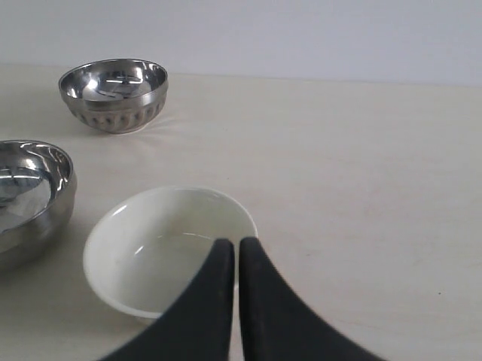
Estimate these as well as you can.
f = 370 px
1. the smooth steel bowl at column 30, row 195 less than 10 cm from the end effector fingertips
No.
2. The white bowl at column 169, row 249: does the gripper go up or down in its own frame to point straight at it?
Down.
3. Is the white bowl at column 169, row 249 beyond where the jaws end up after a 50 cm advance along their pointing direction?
No.
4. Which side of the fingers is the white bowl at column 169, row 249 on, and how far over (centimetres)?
6.2 cm left.
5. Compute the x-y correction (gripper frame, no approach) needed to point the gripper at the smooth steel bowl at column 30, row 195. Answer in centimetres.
19.5 cm left, 7.9 cm down.
